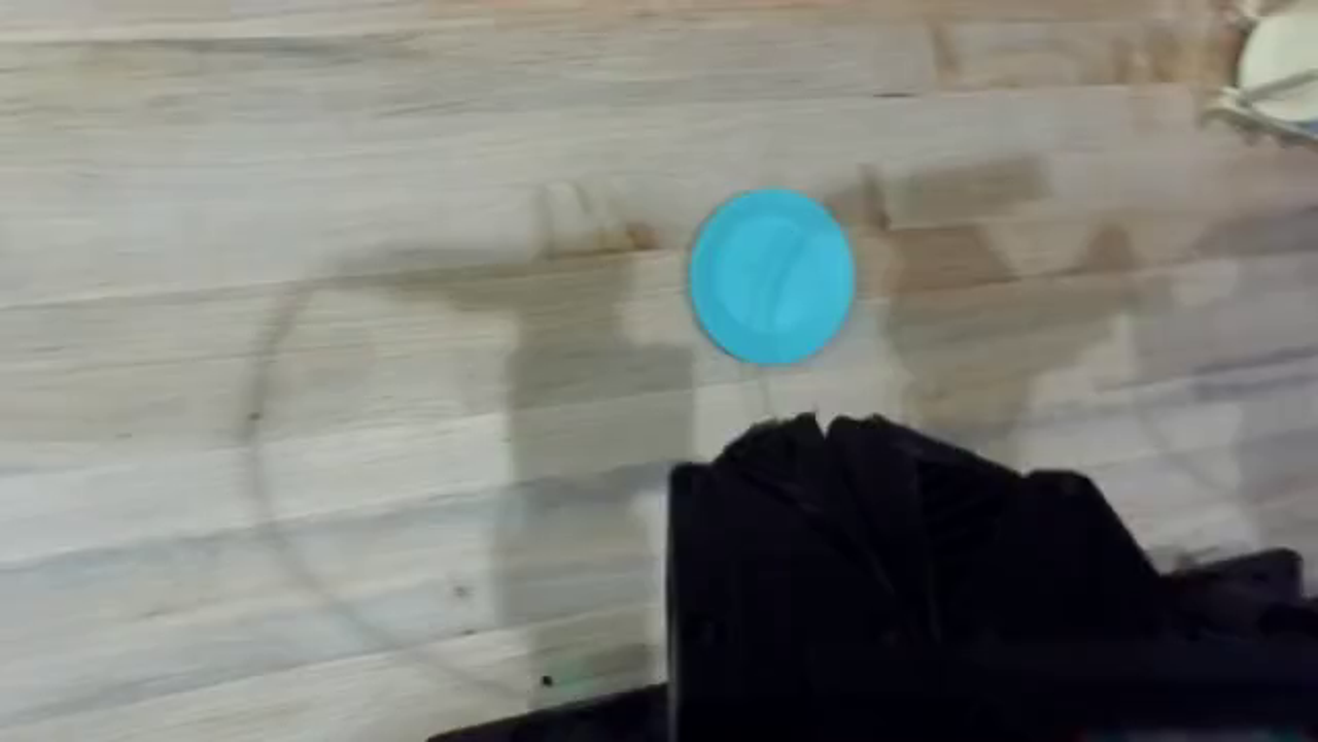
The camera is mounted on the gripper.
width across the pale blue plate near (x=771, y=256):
0.113 m
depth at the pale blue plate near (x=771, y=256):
0.498 m
